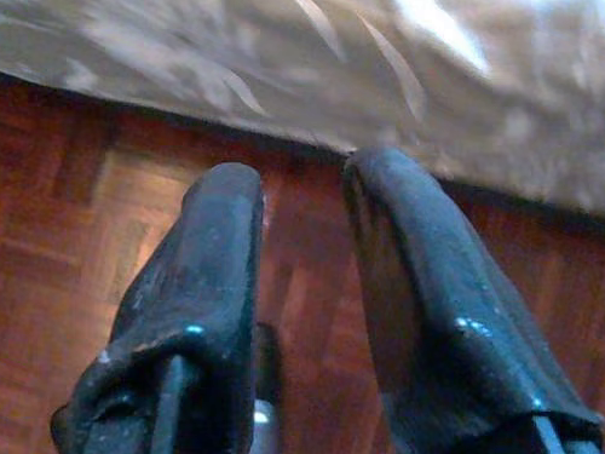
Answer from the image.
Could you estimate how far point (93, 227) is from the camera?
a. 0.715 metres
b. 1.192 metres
a
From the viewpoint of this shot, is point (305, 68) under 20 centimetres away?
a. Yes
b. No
b
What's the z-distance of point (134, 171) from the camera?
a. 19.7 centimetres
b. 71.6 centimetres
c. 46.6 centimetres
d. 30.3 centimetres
b
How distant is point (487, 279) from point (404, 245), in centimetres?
1.2 centimetres.
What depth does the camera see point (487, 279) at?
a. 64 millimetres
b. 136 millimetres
a
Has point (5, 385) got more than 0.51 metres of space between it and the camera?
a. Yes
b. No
a
